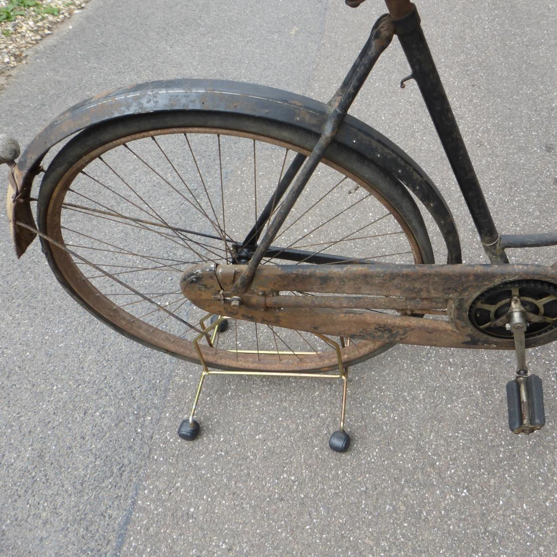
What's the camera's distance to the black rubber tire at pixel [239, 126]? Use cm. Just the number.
99.8
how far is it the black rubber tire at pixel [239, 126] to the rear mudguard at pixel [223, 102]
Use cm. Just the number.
4.6
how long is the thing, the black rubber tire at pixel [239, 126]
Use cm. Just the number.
62.5
